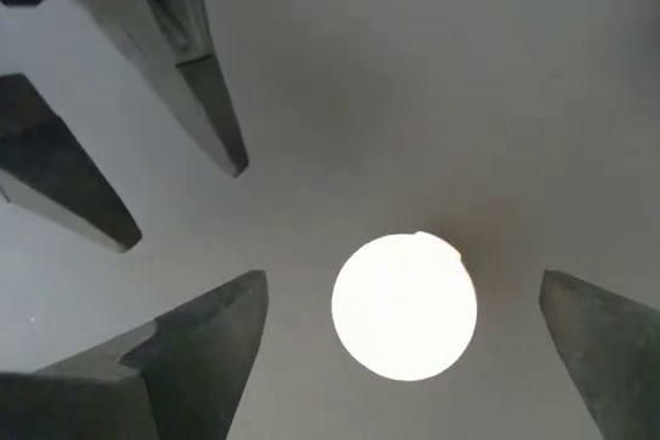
The separation between the fingertips and the cap at [403, 304] measures 0.6 inches.
